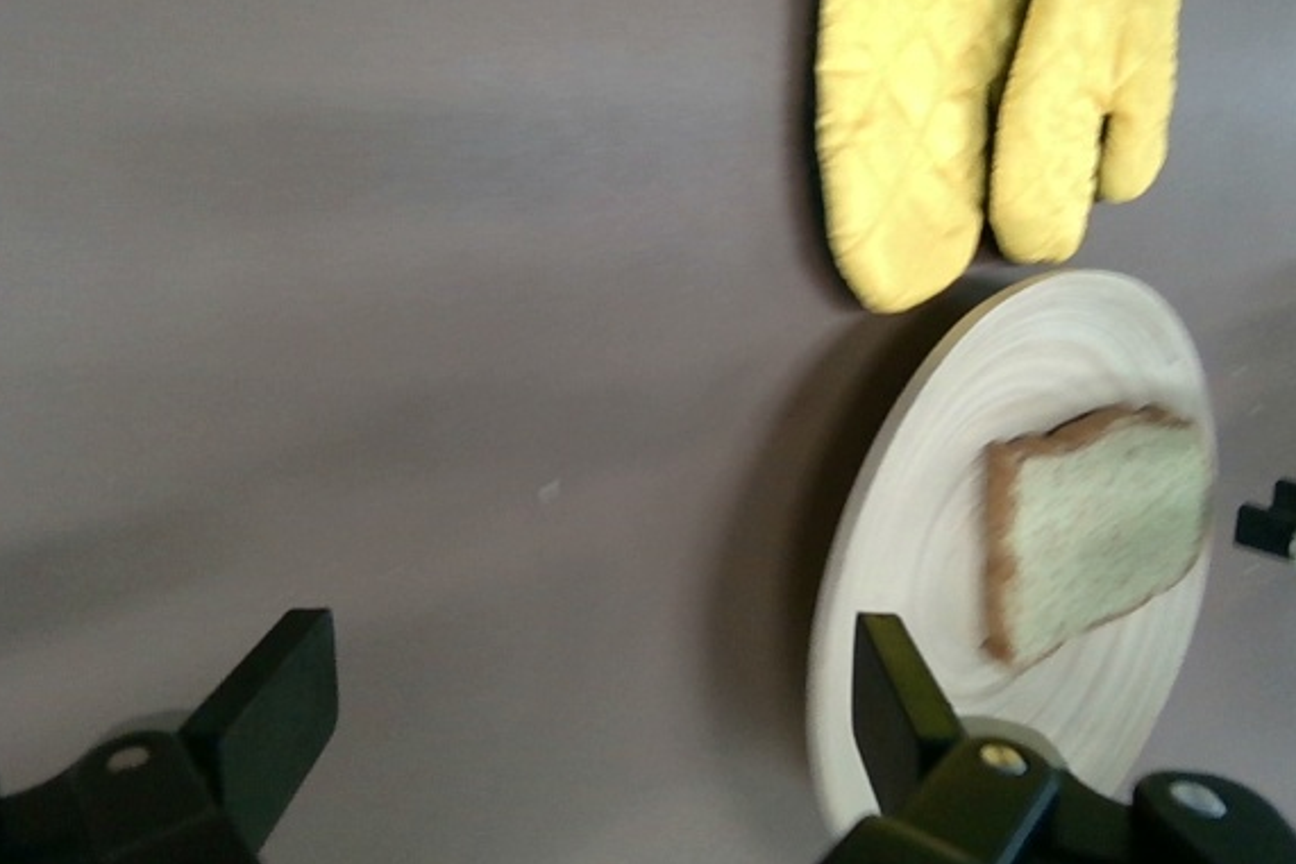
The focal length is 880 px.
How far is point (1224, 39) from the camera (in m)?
0.52
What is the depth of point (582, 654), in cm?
31.9
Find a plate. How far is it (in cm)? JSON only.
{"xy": [938, 527], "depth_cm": 39.6}
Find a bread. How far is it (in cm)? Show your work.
Pixel: (1097, 527)
Endpoints: (1094, 412), (1098, 625)
Apparent size = √((1098 − 1094)² + (625 − 412)²) = 213 px
Real size ≈ 11.0 cm
Distance = focal length × real size / apparent size = 880 × 11.0 / 213 = 45.4 cm
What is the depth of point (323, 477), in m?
0.26
